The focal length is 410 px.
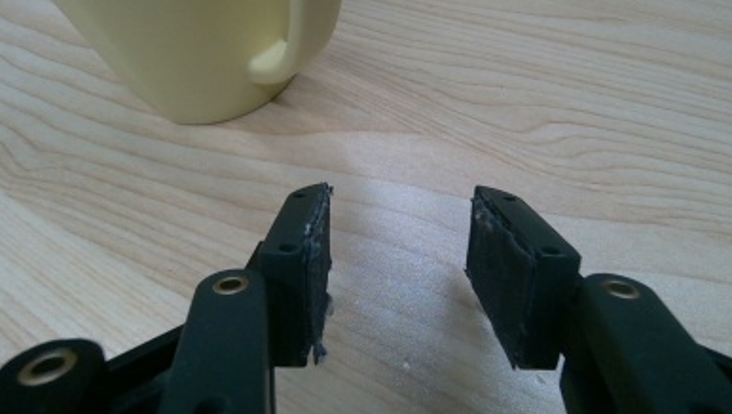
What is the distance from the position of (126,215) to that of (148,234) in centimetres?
1.2

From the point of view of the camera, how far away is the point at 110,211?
0.445ft

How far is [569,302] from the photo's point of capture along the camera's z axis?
0.073 meters

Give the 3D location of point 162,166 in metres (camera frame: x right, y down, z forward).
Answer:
(-0.072, -0.014, 0.144)

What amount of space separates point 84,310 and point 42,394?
8.0cm

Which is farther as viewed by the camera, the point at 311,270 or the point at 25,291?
the point at 25,291

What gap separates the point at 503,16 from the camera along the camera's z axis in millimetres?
179

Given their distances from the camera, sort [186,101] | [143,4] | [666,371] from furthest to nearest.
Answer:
[186,101] → [143,4] → [666,371]

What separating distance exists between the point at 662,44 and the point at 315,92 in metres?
0.141

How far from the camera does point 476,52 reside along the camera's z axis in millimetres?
167

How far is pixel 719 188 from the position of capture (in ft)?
0.421

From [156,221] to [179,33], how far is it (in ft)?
0.191

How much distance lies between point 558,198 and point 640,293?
66 mm

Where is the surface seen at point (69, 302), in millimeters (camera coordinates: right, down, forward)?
(-87, 28, 120)

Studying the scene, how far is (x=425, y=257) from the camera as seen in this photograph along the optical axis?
0.398ft

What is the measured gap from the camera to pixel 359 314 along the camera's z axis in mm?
114

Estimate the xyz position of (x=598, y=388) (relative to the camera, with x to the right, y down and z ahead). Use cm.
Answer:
(3.6, 2.8, 6.4)

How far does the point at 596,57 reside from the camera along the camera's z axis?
162 millimetres

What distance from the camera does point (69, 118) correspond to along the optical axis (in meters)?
0.159

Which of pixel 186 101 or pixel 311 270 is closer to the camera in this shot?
pixel 311 270

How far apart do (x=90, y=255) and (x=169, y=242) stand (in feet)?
0.081

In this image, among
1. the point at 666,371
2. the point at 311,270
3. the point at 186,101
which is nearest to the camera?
the point at 666,371
